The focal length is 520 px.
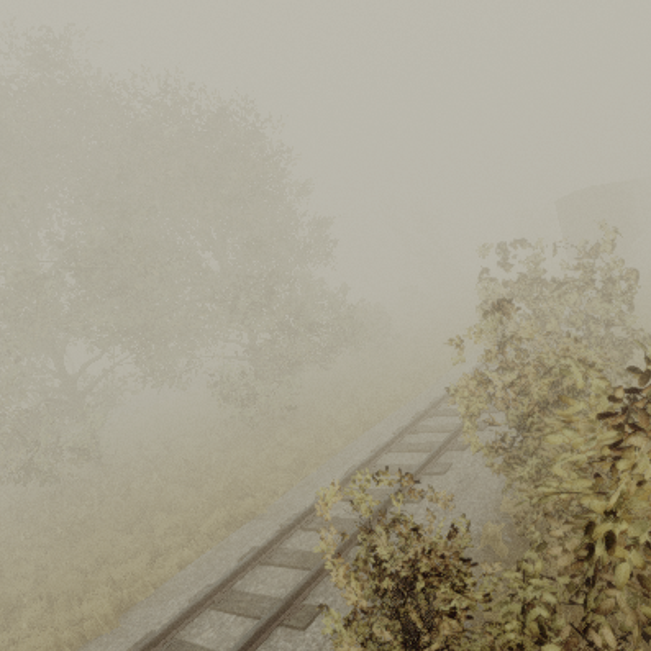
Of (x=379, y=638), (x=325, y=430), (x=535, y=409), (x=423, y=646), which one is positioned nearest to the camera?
(x=423, y=646)

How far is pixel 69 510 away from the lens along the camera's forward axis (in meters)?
15.6

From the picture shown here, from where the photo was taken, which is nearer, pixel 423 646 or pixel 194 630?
pixel 423 646

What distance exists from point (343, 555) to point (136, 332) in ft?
46.2

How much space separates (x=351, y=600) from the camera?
12.1 feet

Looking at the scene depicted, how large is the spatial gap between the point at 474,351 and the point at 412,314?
16.7m

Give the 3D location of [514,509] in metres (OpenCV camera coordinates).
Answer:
(3.07, 2.97, 8.15)

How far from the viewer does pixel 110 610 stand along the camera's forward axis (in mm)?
8861

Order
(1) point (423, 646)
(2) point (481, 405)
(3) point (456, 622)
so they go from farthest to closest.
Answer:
(2) point (481, 405) → (1) point (423, 646) → (3) point (456, 622)

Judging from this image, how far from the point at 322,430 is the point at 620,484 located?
1397 centimetres

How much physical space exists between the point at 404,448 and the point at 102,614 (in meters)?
6.38

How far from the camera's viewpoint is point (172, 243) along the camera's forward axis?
19503 millimetres

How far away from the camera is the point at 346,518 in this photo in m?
9.38

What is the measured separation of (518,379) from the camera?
6231mm

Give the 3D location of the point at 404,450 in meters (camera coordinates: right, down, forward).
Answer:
(1.84, 2.83, 11.73)

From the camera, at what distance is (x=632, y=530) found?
10.7 ft

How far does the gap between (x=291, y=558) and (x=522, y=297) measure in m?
7.20

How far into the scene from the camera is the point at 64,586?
36.1 ft

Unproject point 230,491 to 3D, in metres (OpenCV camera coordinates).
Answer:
(-2.32, 4.20, 13.62)

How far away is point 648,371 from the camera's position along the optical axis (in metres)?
3.51

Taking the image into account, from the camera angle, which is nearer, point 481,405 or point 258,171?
point 481,405

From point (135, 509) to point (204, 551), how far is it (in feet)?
12.1
